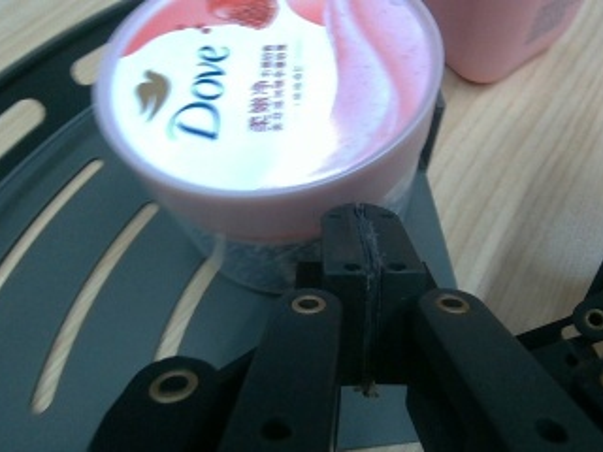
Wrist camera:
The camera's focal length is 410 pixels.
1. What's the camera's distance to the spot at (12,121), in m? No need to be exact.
0.22 m.
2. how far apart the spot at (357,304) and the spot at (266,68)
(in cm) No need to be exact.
6 cm.
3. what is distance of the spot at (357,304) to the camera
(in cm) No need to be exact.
8 cm.
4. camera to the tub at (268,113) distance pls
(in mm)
97 mm.
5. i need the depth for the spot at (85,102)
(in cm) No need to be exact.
20 cm.
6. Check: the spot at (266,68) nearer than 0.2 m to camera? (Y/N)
Y.
